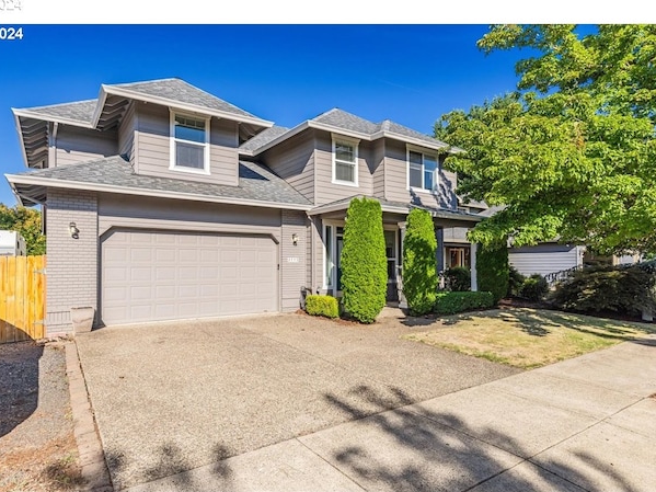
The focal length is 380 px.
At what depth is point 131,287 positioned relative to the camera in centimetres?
888

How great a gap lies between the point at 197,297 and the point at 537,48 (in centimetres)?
1024

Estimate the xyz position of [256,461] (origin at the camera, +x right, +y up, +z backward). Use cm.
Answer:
(-57, -174, -304)

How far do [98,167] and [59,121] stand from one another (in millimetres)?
2819

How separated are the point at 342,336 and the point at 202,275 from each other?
4205 millimetres

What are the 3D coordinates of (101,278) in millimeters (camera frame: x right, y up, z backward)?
(-5118, -742, -8470)

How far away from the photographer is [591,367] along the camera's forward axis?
19.5 feet

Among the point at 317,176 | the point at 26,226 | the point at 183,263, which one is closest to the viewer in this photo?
the point at 183,263

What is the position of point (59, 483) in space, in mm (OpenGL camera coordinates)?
(-1996, -1767, -2787)

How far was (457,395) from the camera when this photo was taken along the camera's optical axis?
4.65m

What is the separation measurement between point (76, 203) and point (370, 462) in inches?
321

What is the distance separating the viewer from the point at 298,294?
11293 mm

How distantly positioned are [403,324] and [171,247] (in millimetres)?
6117

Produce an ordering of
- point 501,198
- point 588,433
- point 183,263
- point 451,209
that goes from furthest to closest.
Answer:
1. point 451,209
2. point 183,263
3. point 501,198
4. point 588,433

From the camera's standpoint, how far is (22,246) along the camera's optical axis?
53.8 ft

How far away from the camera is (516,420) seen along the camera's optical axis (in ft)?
12.8

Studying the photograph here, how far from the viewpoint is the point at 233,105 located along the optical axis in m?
11.0

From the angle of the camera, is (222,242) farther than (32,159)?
No

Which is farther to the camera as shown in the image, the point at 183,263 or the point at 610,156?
the point at 183,263

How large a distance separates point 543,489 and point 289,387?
9.65 ft

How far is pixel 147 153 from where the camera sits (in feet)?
31.3

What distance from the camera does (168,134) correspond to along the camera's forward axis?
32.2 ft

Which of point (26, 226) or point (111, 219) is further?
point (26, 226)
